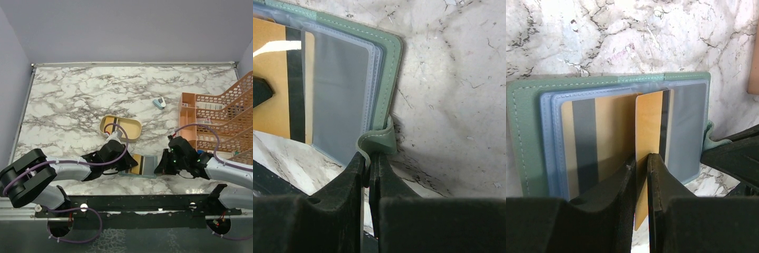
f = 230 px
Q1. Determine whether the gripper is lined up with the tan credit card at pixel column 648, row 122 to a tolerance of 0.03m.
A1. yes

